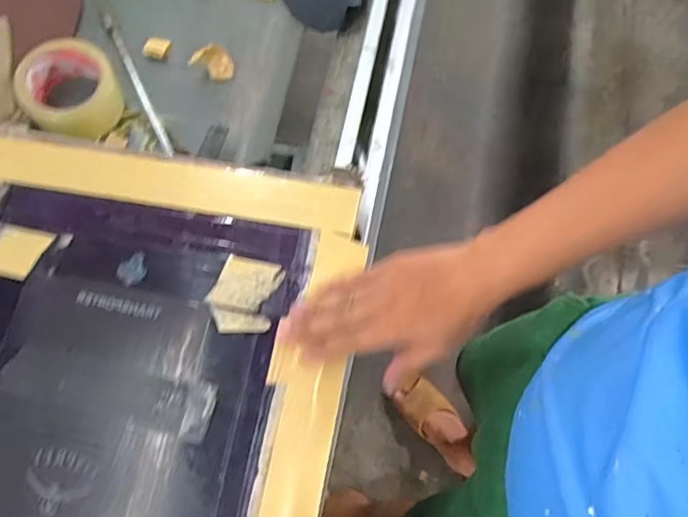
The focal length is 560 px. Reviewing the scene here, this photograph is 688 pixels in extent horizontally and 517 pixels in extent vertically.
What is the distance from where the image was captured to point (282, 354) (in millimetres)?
493

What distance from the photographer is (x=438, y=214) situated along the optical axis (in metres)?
1.554

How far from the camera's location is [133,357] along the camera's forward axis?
50.2 centimetres

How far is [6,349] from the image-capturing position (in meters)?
0.507

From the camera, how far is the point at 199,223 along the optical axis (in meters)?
0.538

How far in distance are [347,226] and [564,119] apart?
118.2cm

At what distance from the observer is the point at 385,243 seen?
61.16 inches

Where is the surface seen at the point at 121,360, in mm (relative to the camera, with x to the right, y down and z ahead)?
(-199, 91, 502)

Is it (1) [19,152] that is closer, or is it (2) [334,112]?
(1) [19,152]

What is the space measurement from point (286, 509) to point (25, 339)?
0.916 feet

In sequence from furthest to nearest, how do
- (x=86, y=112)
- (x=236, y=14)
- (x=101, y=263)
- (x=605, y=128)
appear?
(x=605, y=128) > (x=236, y=14) > (x=86, y=112) > (x=101, y=263)

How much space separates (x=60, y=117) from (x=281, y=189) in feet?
0.841

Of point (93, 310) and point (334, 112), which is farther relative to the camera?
point (334, 112)

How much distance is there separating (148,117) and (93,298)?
0.228m

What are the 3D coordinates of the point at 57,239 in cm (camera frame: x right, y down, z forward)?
(-27.4, -1.8, 53.8)

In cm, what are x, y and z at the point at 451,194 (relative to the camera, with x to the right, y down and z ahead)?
(29.4, -17.5, 152.9)

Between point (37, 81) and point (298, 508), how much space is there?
509 millimetres

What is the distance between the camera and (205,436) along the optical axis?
1.566 ft

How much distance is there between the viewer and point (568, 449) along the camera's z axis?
0.324 meters

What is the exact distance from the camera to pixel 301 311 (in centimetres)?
49.9

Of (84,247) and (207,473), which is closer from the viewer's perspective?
(207,473)

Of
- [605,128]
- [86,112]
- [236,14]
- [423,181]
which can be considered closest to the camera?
[86,112]

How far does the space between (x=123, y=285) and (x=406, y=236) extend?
3.653 ft
